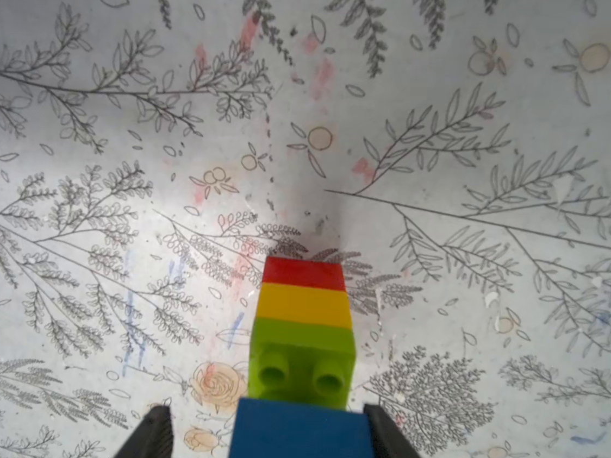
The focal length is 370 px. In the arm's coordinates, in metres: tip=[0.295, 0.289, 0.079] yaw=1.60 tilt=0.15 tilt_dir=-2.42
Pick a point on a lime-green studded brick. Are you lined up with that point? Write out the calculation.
Lime-green studded brick: pixel (301, 356)
Spot straight below the gripper: (267, 425)
Error right in the picture ~ 0.008 m
Error up in the picture ~ 0.008 m
Picture right, in the arm's axes = (cos(yaw), sin(yaw)) = (cos(1.60), sin(1.60)) = (-0.029, 1.000)
Picture up, in the arm's axes = (-sin(yaw), cos(yaw)) = (-1.000, -0.029)
Move = error right * picture right + error up * picture up = 0.008 * (-0.029, 1.000) + 0.008 * (-1.000, -0.029) = (-0.008, 0.008) m
Goal = tip + move = (0.295, 0.289) + (-0.008, 0.008) = (0.287, 0.297) m
Distance to move = sqrt((-0.008)**2 + 0.008**2) = 0.011 m
Lined up (within 0.02 m)? 0.011 < 0.02, so yes
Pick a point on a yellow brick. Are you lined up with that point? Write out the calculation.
Yellow brick: pixel (301, 304)
Spot straight below the gripper: (267, 425)
Error right in the picture ~ 0.008 m
Error up in the picture ~ 0.012 m
Picture right, in the arm's axes = (cos(yaw), sin(yaw)) = (cos(1.60), sin(1.60)) = (-0.029, 1.000)
Picture up, in the arm's axes = (-sin(yaw), cos(yaw)) = (-1.000, -0.029)
Move = error right * picture right + error up * picture up = 0.008 * (-0.029, 1.000) + 0.012 * (-1.000, -0.029) = (-0.012, 0.008) m
Goal = tip + move = (0.295, 0.289) + (-0.012, 0.008) = (0.283, 0.297) m
Distance to move = sqrt((-0.012)**2 + 0.008**2) = 0.014 m
Lined up (within 0.02 m)? 0.014 < 0.02, so yes
